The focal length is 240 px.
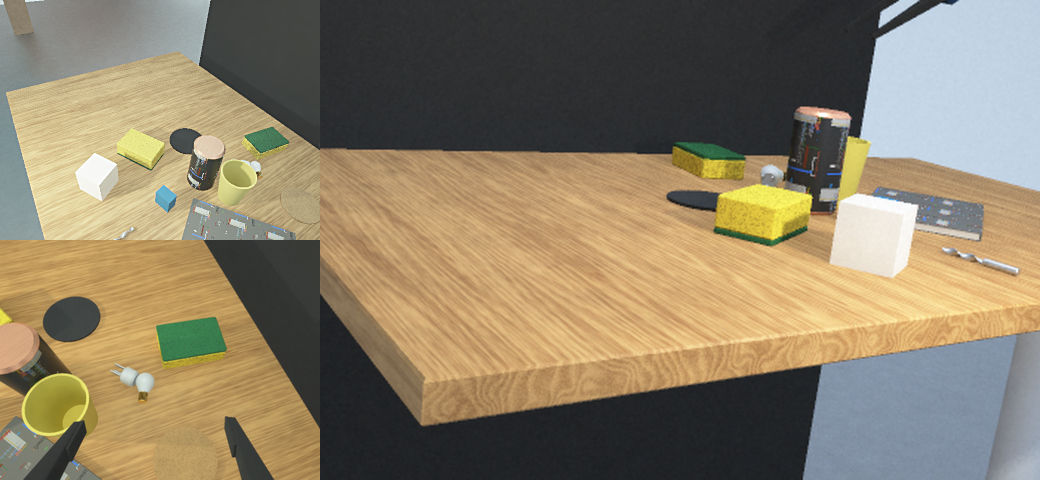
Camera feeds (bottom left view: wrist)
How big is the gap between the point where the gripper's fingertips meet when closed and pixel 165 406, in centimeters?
22.7

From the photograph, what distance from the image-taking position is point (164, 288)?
1.551 feet

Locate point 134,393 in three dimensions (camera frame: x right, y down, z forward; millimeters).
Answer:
(-39, 52, 375)

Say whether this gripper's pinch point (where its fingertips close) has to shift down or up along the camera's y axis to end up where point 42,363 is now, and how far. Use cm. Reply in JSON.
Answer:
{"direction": "up", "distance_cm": 3.2}

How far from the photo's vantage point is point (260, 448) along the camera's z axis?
0.331 meters

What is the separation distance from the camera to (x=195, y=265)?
0.501 m

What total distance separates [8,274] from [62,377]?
323mm

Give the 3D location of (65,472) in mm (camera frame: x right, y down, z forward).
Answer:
(-119, 143, 318)

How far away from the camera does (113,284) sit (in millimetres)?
481

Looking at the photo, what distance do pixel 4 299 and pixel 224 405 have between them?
43.5cm

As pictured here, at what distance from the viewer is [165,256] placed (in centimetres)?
51.5

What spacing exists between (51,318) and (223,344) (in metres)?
0.300

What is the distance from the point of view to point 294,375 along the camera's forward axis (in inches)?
23.53

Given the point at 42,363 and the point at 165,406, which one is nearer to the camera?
the point at 42,363

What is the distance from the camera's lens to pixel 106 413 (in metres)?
0.363

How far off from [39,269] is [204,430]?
0.443 metres

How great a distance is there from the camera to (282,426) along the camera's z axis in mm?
343

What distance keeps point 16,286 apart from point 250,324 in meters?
0.445

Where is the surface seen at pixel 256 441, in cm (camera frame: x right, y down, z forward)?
(13.8, 11.6, 33.5)

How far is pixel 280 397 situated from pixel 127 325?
11.06 inches

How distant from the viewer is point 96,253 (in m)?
0.522
